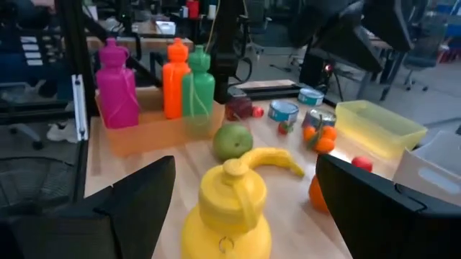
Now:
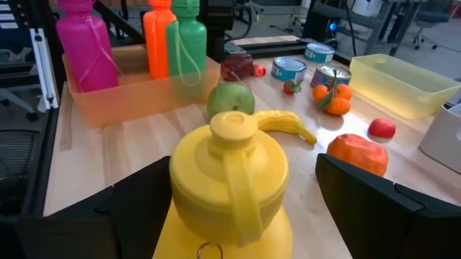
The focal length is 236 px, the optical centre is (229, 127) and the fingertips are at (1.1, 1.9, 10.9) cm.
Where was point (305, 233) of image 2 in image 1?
[291, 248]
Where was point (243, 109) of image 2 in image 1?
[243, 146]
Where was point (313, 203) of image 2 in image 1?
[299, 225]
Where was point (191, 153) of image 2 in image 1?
[211, 181]
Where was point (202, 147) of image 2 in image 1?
[217, 178]
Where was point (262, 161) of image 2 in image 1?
[252, 187]
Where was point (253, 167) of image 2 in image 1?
[248, 190]
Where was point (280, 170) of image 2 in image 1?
[261, 192]
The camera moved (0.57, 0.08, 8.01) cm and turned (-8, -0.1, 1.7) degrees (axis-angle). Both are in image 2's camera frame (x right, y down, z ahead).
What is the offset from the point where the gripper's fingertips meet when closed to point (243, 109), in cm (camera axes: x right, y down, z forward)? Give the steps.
Match in image 1: (243, 146)
Lens distortion: small
Corrected for the turn = (243, 146) rotated by (8, 0.1, -1.7) degrees = (243, 113)
Shift in y = 113 − 109 = 4 px, too small to triangulate
Estimated depth ≈ 37.4 cm
Right of the camera = (x − centre x) × depth / focal length = (243 − 229) × 37.4 / 236 = 2.2 cm
Down from the camera = (y − centre y) × depth / focal length = (109 − 127) × 37.4 / 236 = -2.9 cm
From the fingertips = (right, down, depth) − fingertips = (2.2, -2.9, 37.4) − (1.1, 1.9, 10.9) = (1.1, -4.8, 26.5) cm
Between the fingers? no
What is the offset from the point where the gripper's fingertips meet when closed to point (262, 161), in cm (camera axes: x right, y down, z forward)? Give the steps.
Match in image 1: (252, 187)
Lens distortion: small
Corrected for the turn = (252, 187) rotated by (8, 0.1, -1.7) degrees = (253, 152)
Shift in x = 253 − 262 = -9 px, too small to triangulate
Estimated depth ≈ 9.0 cm
Right of the camera = (x − centre x) × depth / focal length = (262 − 229) × 9.0 / 236 = 1.3 cm
Down from the camera = (y − centre y) × depth / focal length = (161 − 127) × 9.0 / 236 = 1.3 cm
From the fingertips = (right, down, depth) − fingertips = (1.3, 1.3, 9.0) − (1.1, 1.9, 10.9) = (0.2, -0.6, -1.9) cm
Between the fingers? maybe
